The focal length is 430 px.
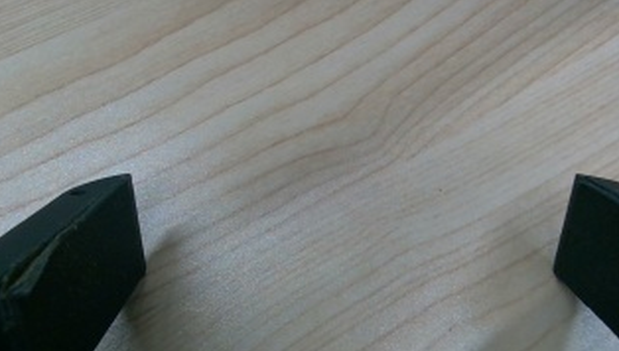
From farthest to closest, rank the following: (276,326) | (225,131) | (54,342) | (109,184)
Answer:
1. (225,131)
2. (276,326)
3. (109,184)
4. (54,342)

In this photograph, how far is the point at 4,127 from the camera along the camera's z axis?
0.145m

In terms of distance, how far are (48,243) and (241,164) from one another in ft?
0.247

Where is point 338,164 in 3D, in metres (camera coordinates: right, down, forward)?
(0.009, -0.003, 0.141)

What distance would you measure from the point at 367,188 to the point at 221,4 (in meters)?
0.095

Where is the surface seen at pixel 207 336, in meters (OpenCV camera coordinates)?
(-0.028, 0.044, 0.117)

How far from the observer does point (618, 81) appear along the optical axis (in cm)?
15.6

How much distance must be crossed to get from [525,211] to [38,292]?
12.9 cm

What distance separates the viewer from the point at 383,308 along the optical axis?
120 mm

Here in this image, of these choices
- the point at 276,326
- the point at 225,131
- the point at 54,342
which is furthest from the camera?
the point at 225,131

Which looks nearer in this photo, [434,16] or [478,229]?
[478,229]

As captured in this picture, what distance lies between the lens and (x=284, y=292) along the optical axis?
122mm

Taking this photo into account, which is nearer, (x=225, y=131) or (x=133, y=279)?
(x=133, y=279)

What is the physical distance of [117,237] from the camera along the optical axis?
8.7 centimetres

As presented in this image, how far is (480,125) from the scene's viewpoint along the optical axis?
148 millimetres

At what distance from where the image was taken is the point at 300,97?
0.153 meters

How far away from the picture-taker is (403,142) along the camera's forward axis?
0.474 feet

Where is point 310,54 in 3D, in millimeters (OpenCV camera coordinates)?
(0, -45, 161)

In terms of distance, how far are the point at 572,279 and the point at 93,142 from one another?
0.469ft

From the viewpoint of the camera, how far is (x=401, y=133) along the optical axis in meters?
0.146

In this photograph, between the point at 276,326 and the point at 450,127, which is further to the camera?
the point at 450,127

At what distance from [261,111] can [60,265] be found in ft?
0.300

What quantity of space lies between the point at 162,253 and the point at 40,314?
6.2 cm
